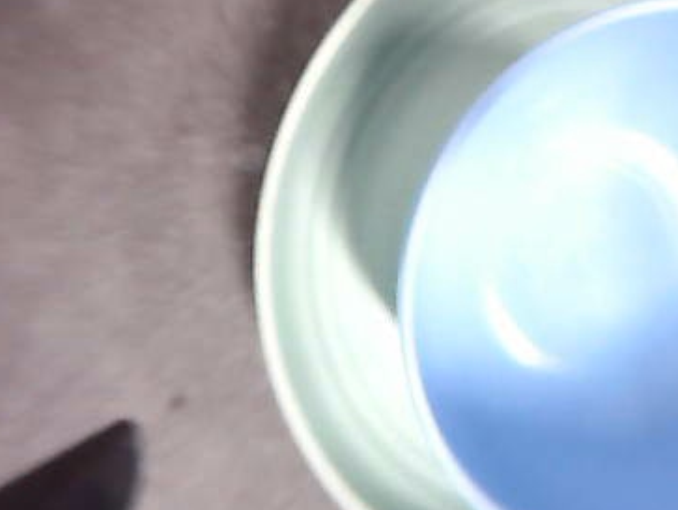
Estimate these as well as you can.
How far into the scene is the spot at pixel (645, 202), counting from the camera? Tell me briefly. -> Estimated at 24.3 cm.
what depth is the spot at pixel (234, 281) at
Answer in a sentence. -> Its depth is about 23.5 cm.
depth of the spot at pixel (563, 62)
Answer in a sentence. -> I'd estimate 21.9 cm.
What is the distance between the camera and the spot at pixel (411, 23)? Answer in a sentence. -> It's roughly 22.1 cm from the lens.
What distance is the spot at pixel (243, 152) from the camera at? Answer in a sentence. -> It's 23.0 cm away.
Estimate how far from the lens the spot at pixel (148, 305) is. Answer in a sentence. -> The depth is 23.3 cm.
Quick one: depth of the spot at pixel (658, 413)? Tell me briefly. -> Roughly 23.8 cm from the viewpoint.
